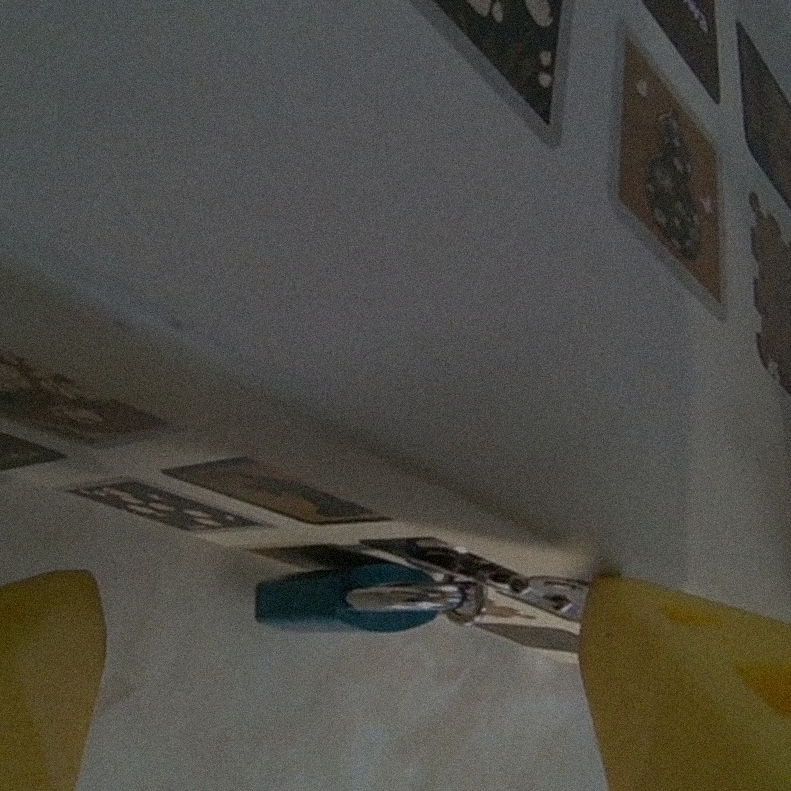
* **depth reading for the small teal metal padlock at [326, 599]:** 12.6 centimeters.
